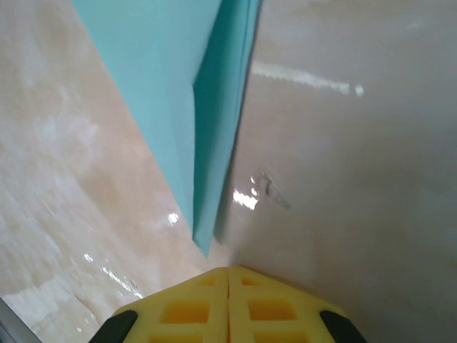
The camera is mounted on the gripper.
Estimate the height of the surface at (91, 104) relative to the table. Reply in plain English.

Its height is 0.0 cm.

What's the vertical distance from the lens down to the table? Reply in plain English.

It's 6.7 cm up.

